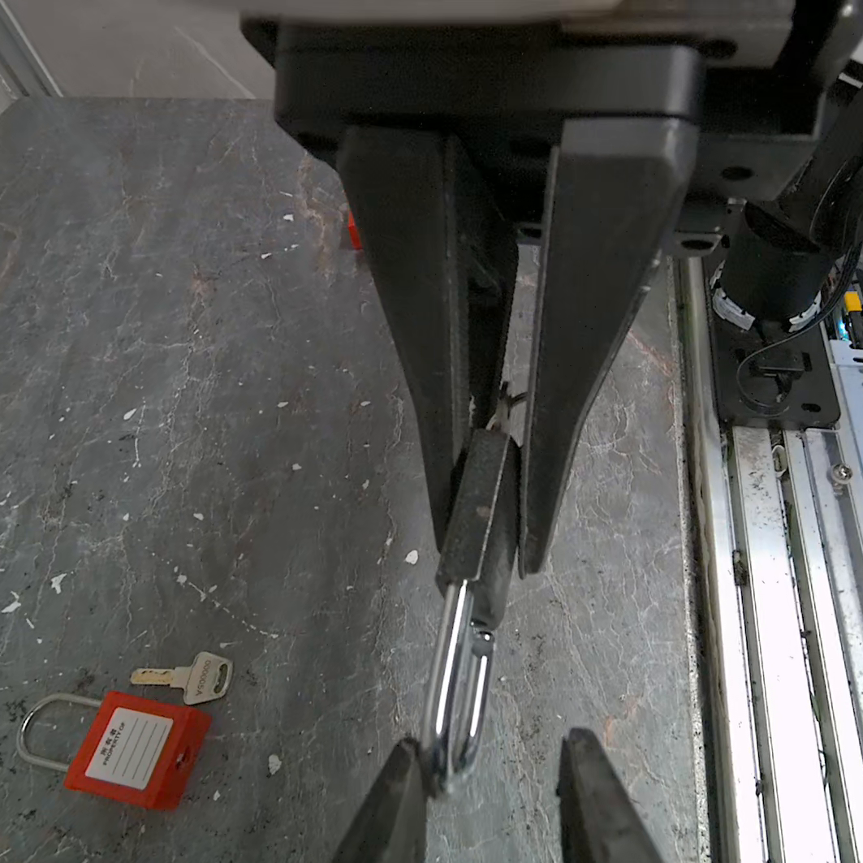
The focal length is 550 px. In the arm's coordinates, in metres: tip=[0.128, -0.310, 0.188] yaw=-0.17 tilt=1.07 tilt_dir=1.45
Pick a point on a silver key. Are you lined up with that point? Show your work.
Silver key: at (205, 678)
Spot straight below the gripper: (522, 830)
Error right in the picture ~ -0.159 m
Error up in the picture ~ 0.062 m
Picture right, in the arm's axes = (cos(yaw), sin(yaw)) = (cos(-0.17), sin(-0.17)) = (0.986, -0.169)
Picture up, in the arm's axes = (-sin(yaw), cos(yaw)) = (0.169, 0.986)
Move = error right * picture right + error up * picture up = -0.159 * (0.986, -0.169) + 0.062 * (0.169, 0.986) = (-0.146, 0.088) m
New position = tip + move = (0.128, -0.310) + (-0.146, 0.088) = (-0.018, -0.222) m
Length of the move = sqrt((-0.146)**2 + 0.088**2) = 0.170 m
Lined up (within 0.02 m)? 0.170 >= 0.02, so no
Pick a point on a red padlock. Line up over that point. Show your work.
Red padlock: at (135, 759)
Spot straight below the gripper: (522, 830)
Error right in the picture ~ -0.172 m
Error up in the picture ~ 0.025 m
Picture right, in the arm's axes = (cos(yaw), sin(yaw)) = (cos(-0.17), sin(-0.17)) = (0.986, -0.169)
Picture up, in the arm's axes = (-sin(yaw), cos(yaw)) = (0.169, 0.986)
Move = error right * picture right + error up * picture up = -0.172 * (0.986, -0.169) + 0.025 * (0.169, 0.986) = (-0.165, 0.054) m
New position = tip + move = (0.128, -0.310) + (-0.165, 0.054) = (-0.037, -0.256) m
Length of the move = sqrt((-0.165)**2 + 0.054**2) = 0.174 m
Already lined up (within 0.02 m)? 0.174 >= 0.02, so no
